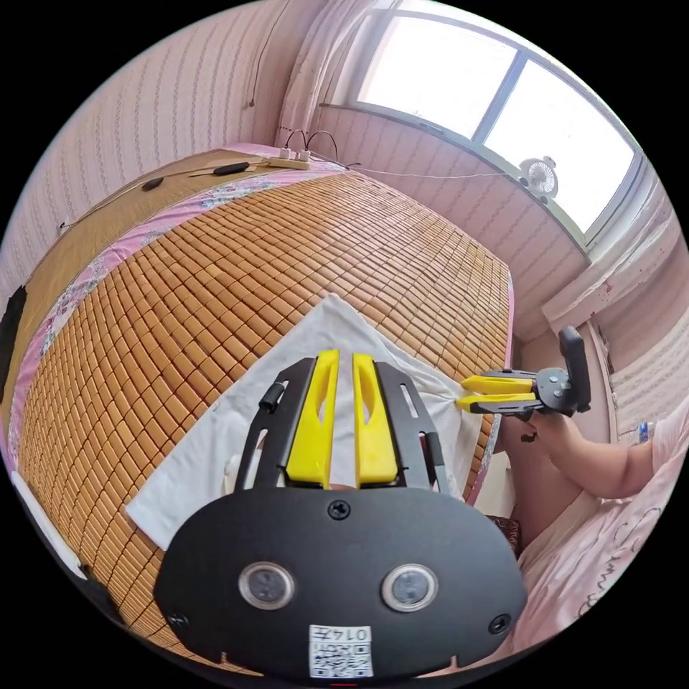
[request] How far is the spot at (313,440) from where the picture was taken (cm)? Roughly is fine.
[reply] 7 centimetres.
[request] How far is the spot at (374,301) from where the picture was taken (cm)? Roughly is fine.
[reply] 38 centimetres.
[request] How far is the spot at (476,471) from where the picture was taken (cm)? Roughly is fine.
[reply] 27 centimetres.
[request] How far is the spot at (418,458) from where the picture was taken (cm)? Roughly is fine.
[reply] 6 centimetres.
